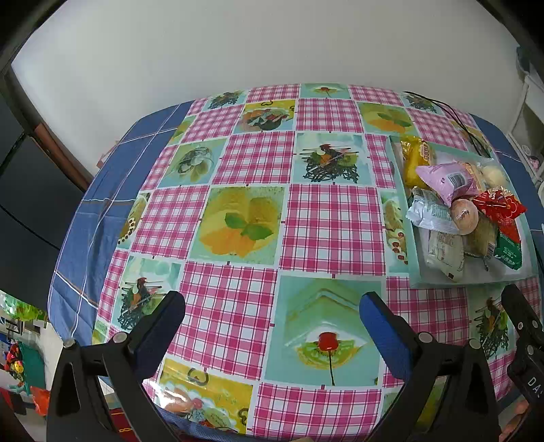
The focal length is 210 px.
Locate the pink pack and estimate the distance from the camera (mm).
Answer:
(445, 180), 170 mm

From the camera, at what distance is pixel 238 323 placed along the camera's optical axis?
0.21 m

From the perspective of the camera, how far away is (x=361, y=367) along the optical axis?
16.2 centimetres

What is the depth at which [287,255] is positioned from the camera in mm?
239

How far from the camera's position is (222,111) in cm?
42.5

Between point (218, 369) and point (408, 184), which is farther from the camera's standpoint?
point (408, 184)

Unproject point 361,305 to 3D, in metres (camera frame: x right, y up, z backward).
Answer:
(0.050, -0.040, -0.104)

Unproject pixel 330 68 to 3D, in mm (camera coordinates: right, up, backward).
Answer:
(145, 403, -379)

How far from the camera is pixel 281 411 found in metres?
0.15

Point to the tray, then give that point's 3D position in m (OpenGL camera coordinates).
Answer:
[413, 272], at (0.149, -0.041, -0.179)

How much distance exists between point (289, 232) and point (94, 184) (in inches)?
22.53

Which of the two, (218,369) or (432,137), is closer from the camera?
(218,369)

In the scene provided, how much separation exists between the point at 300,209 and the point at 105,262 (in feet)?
1.13

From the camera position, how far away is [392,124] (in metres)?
0.31

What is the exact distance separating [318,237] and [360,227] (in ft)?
0.18

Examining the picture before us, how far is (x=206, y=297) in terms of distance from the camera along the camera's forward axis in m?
0.23

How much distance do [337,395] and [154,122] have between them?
744mm

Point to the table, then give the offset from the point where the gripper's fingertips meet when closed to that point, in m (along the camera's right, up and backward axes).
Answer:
(238, 221), offset (-0.043, 0.051, -0.143)

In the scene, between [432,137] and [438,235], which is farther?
[432,137]

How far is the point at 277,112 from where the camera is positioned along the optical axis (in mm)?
374
